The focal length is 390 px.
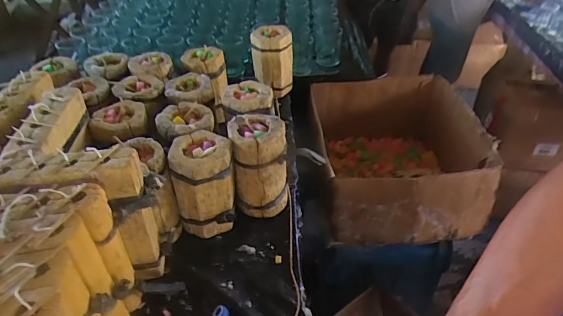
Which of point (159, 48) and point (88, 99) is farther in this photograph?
point (159, 48)

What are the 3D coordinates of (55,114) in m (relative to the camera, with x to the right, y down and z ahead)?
(-0.320, -0.062, 0.557)

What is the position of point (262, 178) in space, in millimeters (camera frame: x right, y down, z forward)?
(-31, 32, 633)

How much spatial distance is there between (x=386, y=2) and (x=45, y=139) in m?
1.52

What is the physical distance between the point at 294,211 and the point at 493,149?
46.6 centimetres

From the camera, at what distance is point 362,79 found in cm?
108.2

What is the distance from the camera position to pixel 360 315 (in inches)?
39.09

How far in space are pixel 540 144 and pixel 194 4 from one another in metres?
1.29

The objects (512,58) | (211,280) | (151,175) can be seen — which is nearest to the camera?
(151,175)

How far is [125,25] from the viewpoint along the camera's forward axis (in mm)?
1147

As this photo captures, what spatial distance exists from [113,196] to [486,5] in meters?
1.67

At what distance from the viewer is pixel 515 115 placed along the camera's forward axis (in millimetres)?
1406

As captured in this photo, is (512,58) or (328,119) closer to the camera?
(328,119)

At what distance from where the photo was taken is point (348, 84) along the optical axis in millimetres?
1077

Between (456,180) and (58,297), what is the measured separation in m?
0.72

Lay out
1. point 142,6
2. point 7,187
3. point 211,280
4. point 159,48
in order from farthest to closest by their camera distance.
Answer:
1. point 142,6
2. point 159,48
3. point 211,280
4. point 7,187

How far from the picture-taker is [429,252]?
0.99 m

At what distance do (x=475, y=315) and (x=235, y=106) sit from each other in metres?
0.49

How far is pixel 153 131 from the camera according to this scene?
0.74 metres

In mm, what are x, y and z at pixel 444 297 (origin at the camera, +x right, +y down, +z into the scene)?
(560, 480, 1356)

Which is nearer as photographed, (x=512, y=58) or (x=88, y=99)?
(x=88, y=99)

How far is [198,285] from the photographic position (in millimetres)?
582

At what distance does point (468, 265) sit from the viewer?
147.1 cm
